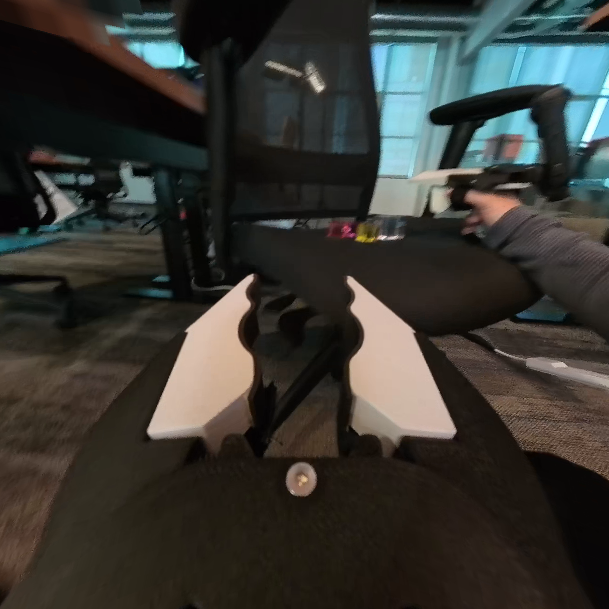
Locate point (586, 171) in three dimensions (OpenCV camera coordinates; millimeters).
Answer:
(4062, -1931, 3702)

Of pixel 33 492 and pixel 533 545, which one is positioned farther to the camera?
pixel 33 492

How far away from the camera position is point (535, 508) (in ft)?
0.16

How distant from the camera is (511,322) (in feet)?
3.86

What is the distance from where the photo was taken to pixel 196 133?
585 mm

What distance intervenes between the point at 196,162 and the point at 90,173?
3173 mm

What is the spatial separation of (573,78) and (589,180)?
191.0 centimetres

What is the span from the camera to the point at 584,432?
0.65 m

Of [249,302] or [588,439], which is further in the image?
[588,439]

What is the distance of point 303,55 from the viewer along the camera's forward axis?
0.56m

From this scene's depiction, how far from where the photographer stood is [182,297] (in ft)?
4.01

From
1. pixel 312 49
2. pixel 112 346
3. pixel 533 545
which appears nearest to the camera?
pixel 533 545

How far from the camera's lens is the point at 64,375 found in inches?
29.19

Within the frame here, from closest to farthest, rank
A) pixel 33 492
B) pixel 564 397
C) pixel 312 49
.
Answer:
pixel 33 492 → pixel 312 49 → pixel 564 397

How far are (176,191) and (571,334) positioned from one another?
1.78 m

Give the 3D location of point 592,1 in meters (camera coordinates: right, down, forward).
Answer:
(3.622, -3.824, 3.218)

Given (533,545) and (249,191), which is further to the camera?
(249,191)

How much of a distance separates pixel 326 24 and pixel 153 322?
107.8cm

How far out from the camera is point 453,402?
69 mm

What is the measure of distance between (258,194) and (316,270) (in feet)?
1.36

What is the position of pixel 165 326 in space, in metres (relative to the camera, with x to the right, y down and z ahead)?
(-0.554, 0.086, 1.018)

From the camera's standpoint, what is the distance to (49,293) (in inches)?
48.94

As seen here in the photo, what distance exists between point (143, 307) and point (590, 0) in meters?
5.70
